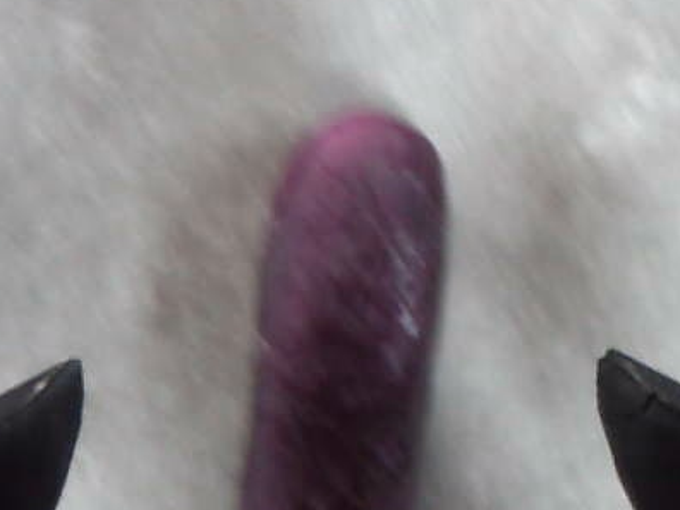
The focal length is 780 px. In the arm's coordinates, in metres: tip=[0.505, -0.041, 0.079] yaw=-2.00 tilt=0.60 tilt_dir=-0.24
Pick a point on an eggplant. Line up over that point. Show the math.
Eggplant: pixel (344, 358)
Where the gripper would land: (360, 384)
Gap right in the image ≈ -0.003 m
Gap up in the image ≈ 0.005 m
Image right, in the arm's axes = (cos(yaw), sin(yaw)) = (cos(-2.00), sin(-2.00)) = (-0.416, -0.909)
Image up, in the arm's axes = (-sin(yaw), cos(yaw)) = (0.909, -0.416)
Move = gap right × image right + gap up × image up = -0.003 × (-0.416, -0.909) + 0.005 × (0.909, -0.416) = (0.006, 0.001) m
Target = tip + move = (0.505, -0.041) + (0.006, 0.001) = (0.511, -0.040) m
Length of the move = √(0.006² + 0.001²) = 0.006 m
Lined up before moving (within 0.02 m)? 0.006 < 0.02, so yes
